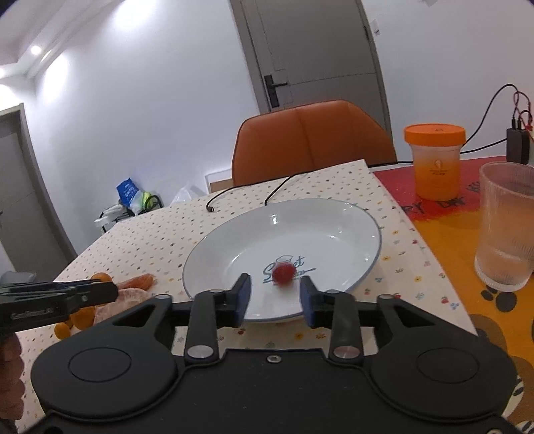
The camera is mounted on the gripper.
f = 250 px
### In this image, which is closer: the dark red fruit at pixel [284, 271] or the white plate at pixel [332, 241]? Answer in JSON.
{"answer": "dark red fruit"}

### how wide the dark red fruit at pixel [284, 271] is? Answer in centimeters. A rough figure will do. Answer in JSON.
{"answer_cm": 2}

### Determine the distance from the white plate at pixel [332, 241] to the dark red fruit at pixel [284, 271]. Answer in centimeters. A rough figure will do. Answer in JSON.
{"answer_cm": 7}

